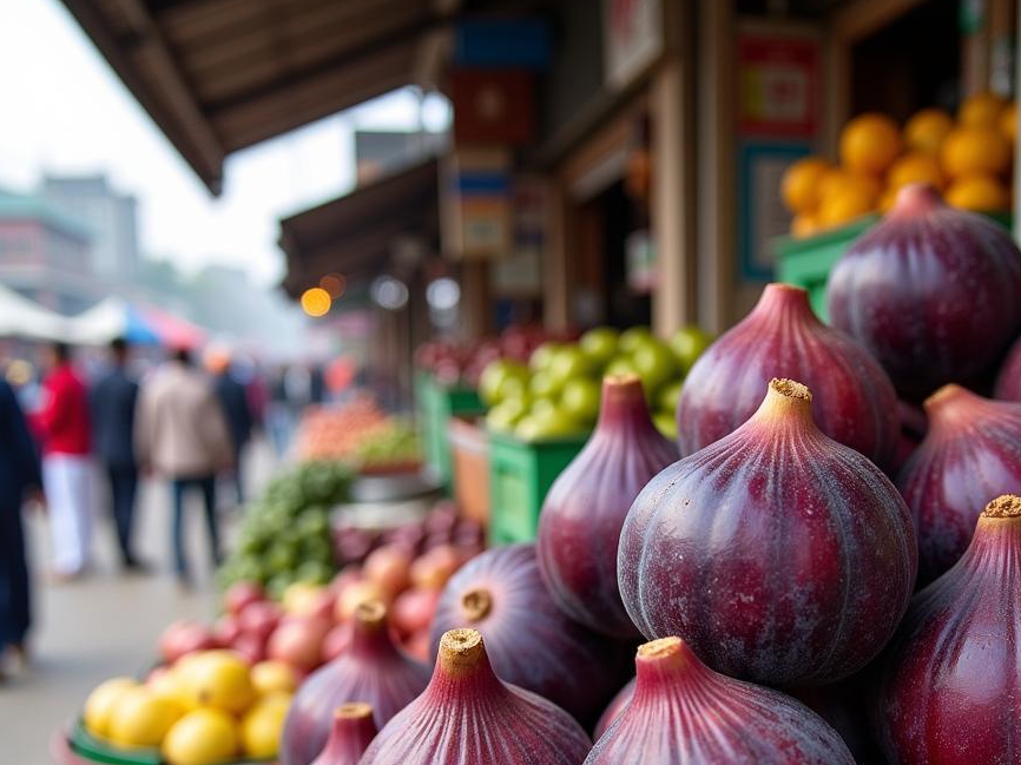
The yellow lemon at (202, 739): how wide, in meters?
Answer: That'd be about 0.056 m.
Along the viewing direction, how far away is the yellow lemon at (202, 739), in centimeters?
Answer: Roughly 150.3 cm from the viewpoint.
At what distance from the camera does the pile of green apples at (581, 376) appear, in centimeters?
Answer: Close to 180.3 cm.
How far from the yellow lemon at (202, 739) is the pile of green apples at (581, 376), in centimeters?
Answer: Just about 61.3 cm.
